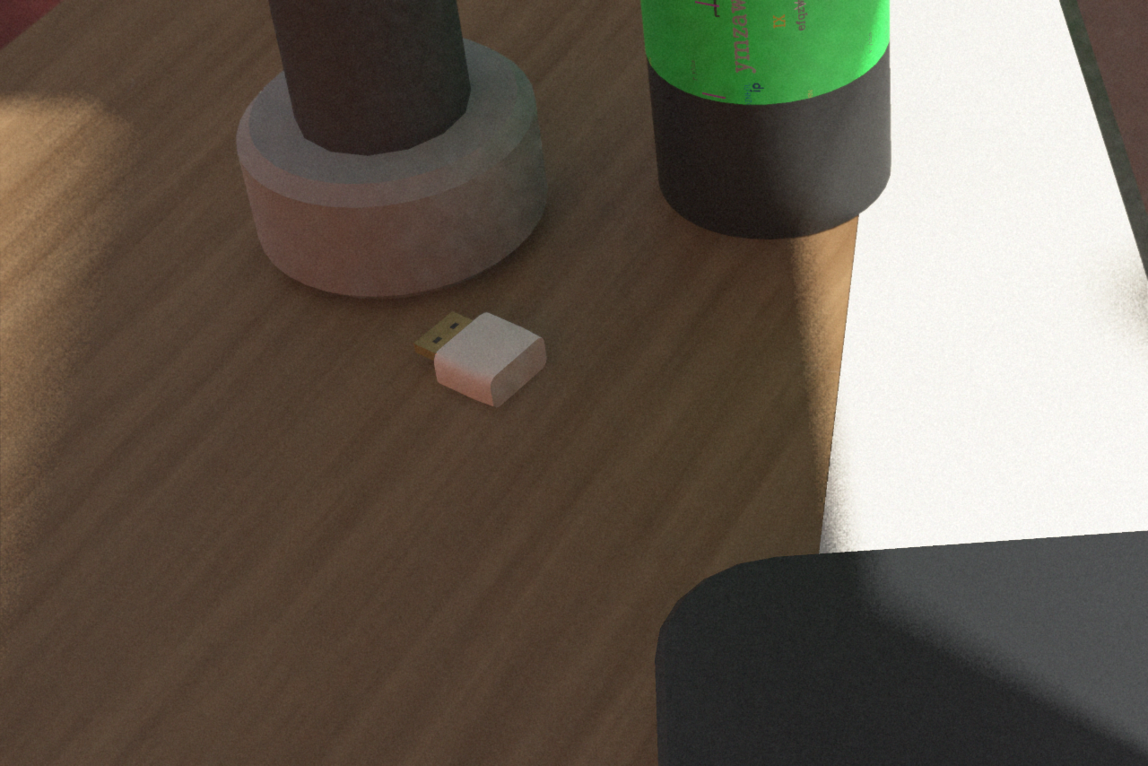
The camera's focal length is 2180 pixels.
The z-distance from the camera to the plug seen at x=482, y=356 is 50.2 cm.
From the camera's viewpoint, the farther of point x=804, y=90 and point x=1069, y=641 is point x=804, y=90.
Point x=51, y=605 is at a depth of 46.9 cm.
